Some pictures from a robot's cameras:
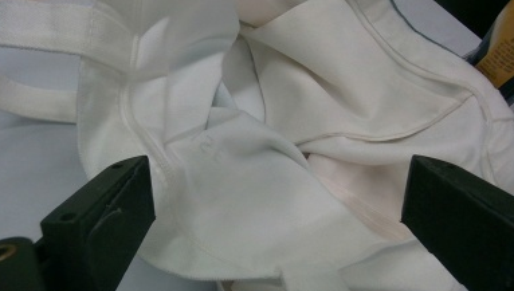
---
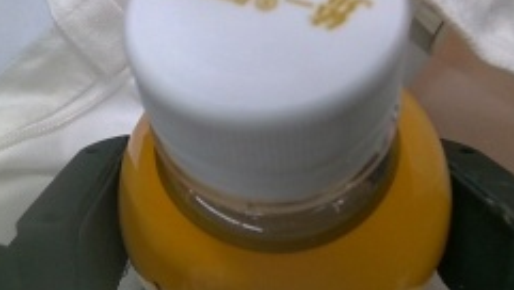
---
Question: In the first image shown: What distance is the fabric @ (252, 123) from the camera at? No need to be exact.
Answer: 175 mm

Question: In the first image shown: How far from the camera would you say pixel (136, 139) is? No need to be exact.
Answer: 142 mm

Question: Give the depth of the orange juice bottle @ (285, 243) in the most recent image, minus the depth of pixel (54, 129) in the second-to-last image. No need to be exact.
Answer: -130 mm

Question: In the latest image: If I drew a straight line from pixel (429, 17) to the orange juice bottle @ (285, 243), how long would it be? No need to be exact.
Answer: 78 mm

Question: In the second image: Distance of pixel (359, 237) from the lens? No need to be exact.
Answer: 67 mm

